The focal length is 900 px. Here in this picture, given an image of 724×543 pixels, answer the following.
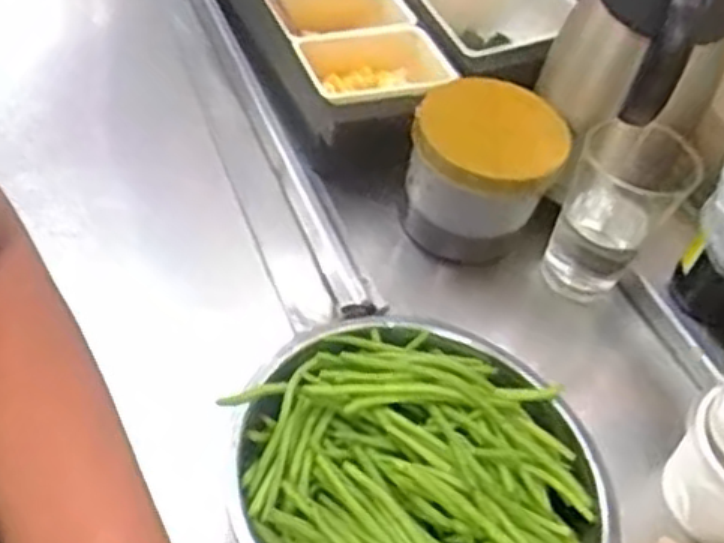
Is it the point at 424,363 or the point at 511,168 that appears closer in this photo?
the point at 424,363

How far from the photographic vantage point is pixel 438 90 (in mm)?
840

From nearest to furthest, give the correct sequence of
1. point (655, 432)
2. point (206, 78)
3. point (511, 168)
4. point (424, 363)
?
point (424, 363)
point (511, 168)
point (655, 432)
point (206, 78)

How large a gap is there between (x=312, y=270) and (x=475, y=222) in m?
0.143

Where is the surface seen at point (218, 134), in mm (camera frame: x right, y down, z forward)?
(-145, -137, 889)

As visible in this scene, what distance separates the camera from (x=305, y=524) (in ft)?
1.770

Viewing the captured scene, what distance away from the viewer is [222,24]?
95.6 cm

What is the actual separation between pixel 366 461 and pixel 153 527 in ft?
0.652

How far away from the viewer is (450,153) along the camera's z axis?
774 mm

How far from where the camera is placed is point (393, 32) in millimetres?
907

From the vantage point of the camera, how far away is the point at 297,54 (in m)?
0.843

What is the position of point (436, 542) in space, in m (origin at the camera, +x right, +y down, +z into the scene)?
(0.041, 0.159, 0.552)

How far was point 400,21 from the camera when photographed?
2.968 ft

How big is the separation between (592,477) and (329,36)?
0.518 meters

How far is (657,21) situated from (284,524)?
0.467 meters

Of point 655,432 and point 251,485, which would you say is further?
point 655,432

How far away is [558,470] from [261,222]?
1.117ft

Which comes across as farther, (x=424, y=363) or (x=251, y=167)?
(x=251, y=167)

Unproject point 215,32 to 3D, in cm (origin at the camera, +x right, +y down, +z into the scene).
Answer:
(-15.9, -25.8, 95.4)

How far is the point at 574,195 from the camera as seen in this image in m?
0.832

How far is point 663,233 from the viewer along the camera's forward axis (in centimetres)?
92.4

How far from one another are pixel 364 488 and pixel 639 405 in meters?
0.358

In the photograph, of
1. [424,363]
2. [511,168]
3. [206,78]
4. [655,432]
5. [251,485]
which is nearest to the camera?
[251,485]
